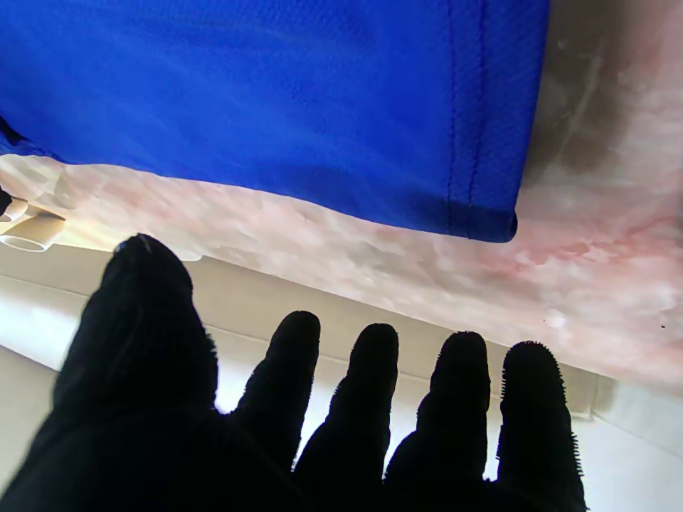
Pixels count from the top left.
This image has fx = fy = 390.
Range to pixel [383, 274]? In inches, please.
about 9.9 in
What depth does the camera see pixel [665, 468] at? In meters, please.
about 0.232 m
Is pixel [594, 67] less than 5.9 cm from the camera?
no
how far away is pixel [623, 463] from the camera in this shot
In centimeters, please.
about 23.9 cm
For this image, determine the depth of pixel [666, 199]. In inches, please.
about 5.1 in
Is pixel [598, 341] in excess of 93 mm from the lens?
yes
